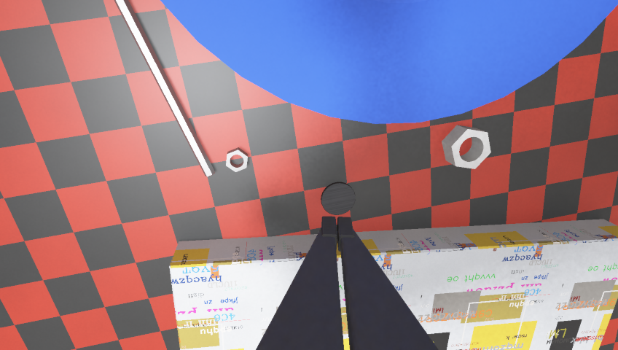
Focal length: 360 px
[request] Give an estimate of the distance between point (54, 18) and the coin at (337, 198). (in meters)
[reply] approximately 0.145 meters
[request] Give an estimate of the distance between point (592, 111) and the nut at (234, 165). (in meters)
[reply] approximately 0.192 meters
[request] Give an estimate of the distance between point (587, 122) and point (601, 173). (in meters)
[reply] approximately 0.035 meters
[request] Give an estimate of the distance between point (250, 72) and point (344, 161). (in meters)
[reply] approximately 0.065 meters
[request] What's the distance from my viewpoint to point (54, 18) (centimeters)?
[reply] approximately 14.4 centimeters
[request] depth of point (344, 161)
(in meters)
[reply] approximately 0.182 meters
